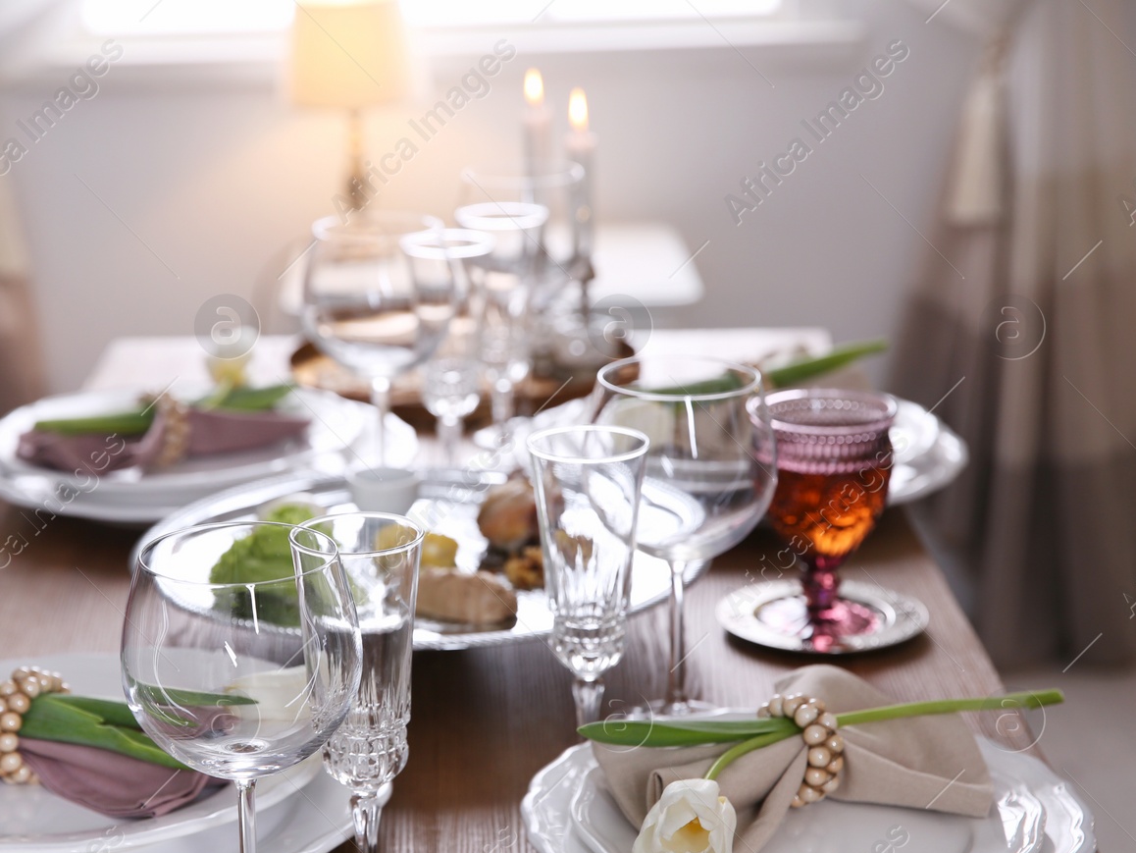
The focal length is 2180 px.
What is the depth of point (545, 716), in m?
1.156
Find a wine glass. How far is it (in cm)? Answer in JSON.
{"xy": [237, 702], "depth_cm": 88.1}
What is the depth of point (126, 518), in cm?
142.4
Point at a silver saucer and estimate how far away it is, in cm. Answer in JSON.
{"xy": [876, 599], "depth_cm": 129.9}
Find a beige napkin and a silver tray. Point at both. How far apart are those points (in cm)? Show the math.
Beige napkin: pixel (782, 764), depth ~ 99.7 cm
Silver tray: pixel (437, 517), depth ~ 139.1 cm
Gap in the image plane ~ 19.3 cm
Depth gap = 139.1 - 99.7 = 39.4 cm
Straight-line distance = sqrt(gap in the image plane**2 + depth gap**2) = sqrt(19.3**2 + 39.4**2) = 43.9 cm
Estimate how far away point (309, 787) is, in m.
1.050
